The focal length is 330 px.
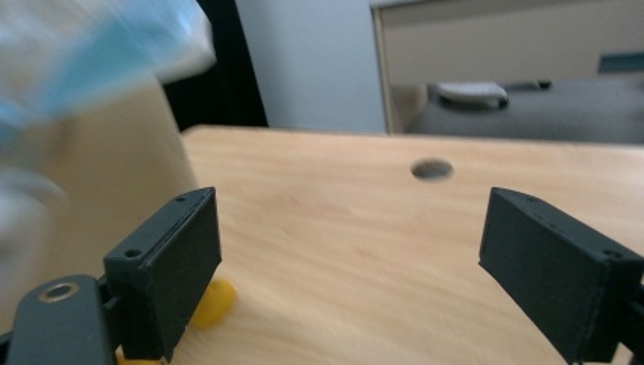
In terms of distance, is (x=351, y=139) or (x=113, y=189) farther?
(x=351, y=139)

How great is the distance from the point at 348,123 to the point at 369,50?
40.1cm

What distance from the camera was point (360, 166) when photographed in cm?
44.7

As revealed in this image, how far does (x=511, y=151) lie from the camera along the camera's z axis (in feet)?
1.314

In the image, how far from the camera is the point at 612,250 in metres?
0.063

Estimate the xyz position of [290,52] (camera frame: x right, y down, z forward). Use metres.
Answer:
(-0.152, -0.656, 1.667)

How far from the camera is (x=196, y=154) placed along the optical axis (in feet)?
1.999

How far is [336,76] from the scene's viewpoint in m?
1.620

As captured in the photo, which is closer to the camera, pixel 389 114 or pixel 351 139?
pixel 351 139

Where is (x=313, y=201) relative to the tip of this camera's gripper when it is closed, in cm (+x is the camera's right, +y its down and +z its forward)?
(-1.8, 1.7, 28.9)

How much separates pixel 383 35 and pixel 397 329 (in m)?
1.415

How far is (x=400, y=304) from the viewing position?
0.845 feet

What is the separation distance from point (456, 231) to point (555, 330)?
0.248 meters

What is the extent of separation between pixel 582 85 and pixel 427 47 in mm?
1040

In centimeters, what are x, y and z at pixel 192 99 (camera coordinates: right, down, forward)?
(-63.8, -40.9, 163.1)

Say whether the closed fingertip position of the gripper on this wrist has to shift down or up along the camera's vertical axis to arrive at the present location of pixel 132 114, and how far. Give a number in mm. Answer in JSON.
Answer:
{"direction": "up", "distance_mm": 45}

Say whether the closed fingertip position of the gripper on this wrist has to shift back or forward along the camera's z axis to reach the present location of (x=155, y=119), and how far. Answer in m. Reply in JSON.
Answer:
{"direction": "forward", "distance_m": 0.087}

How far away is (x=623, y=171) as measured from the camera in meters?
0.330

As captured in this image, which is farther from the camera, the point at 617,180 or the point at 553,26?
the point at 553,26

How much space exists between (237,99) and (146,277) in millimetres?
1669

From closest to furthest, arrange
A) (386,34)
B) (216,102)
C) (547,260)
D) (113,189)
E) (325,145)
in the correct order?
(547,260)
(113,189)
(325,145)
(386,34)
(216,102)

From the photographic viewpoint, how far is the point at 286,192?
43.2 cm

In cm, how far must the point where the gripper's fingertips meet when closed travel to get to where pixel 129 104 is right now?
14.6

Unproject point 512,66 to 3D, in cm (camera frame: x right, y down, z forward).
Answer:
(71.9, -43.6, 123.1)

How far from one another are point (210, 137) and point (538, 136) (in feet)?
4.719

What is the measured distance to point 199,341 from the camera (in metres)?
0.268

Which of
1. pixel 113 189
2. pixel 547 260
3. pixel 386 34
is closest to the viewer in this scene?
pixel 547 260
